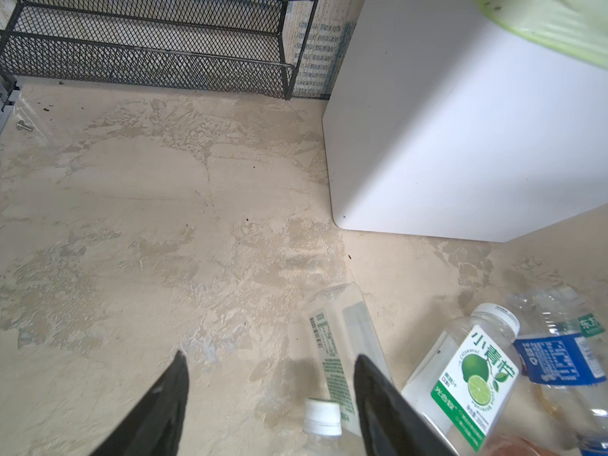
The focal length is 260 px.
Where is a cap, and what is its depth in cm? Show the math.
Location: (321, 410)
Edge pixels: (305, 415), (340, 418)
Span in pixels = √((340 - 305)² + (418 - 415)²) = 35 px
Physical span ≈ 2.8 cm
Depth = focal length · physical span / span in pixels = 260 · 2.8 / 35 = 20.8 cm
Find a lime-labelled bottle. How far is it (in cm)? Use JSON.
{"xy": [458, 388], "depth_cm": 23.6}
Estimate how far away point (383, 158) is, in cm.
22.4
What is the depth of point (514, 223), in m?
0.315
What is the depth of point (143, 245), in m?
0.288
